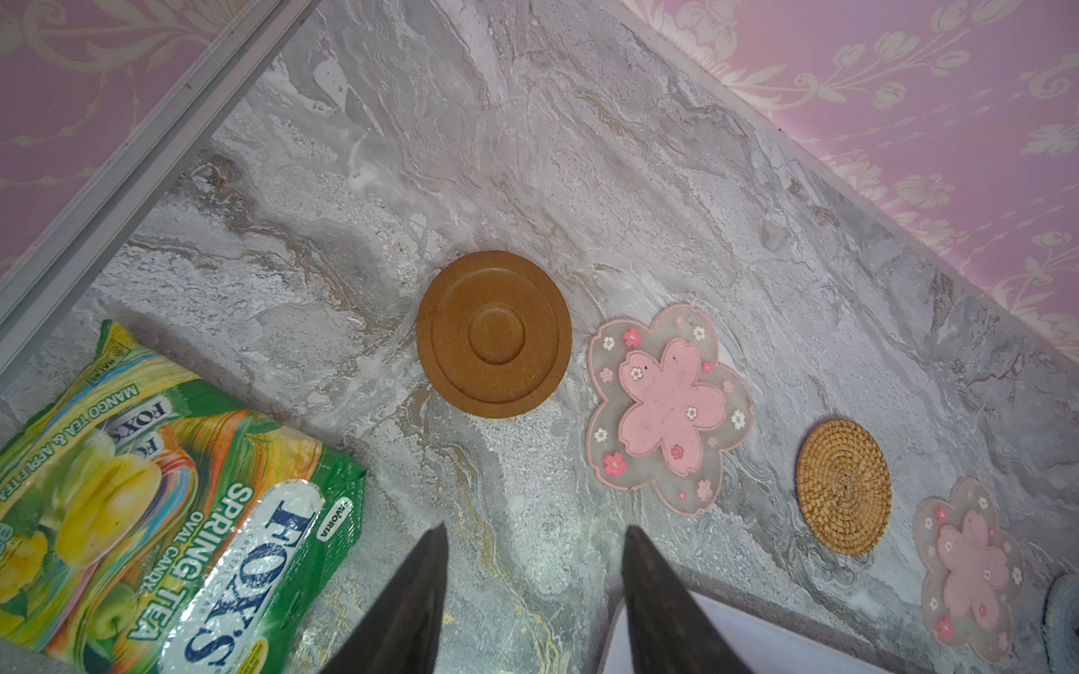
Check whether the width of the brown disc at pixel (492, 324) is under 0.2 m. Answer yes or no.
Yes
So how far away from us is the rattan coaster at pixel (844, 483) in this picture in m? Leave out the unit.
0.334
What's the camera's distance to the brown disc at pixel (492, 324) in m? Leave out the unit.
0.265
